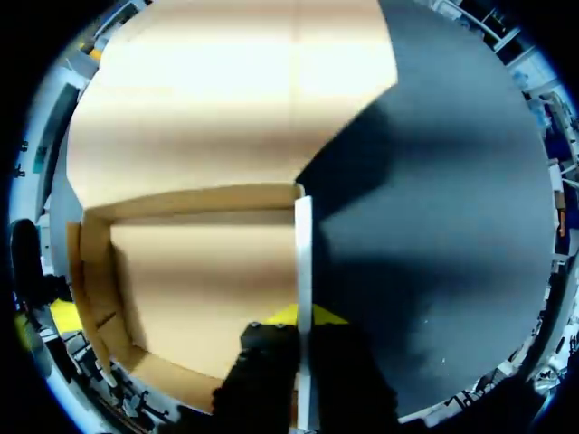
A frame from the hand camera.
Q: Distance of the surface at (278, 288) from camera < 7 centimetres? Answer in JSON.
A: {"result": false}
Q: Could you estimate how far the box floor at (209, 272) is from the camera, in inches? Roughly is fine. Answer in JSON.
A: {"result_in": 4}
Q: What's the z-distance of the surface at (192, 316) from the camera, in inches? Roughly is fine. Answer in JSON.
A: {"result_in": 4}
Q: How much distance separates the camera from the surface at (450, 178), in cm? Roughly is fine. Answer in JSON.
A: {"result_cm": 10}
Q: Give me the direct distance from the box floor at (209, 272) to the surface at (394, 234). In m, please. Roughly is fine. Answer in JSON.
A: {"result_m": 0.12}
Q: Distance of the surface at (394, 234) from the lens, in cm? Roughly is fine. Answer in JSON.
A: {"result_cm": 11}
